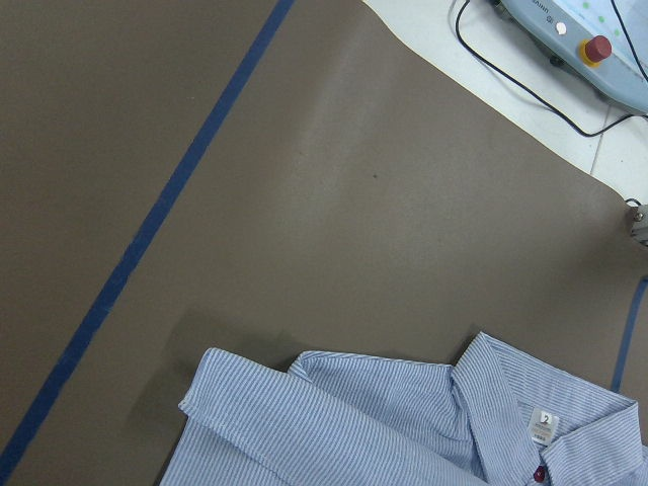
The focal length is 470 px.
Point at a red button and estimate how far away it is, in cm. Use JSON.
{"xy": [599, 48], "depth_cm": 55.0}
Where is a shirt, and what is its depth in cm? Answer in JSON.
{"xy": [345, 419], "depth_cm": 28.1}
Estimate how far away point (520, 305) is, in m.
0.384
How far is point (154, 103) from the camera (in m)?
0.306
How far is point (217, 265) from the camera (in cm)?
30.3
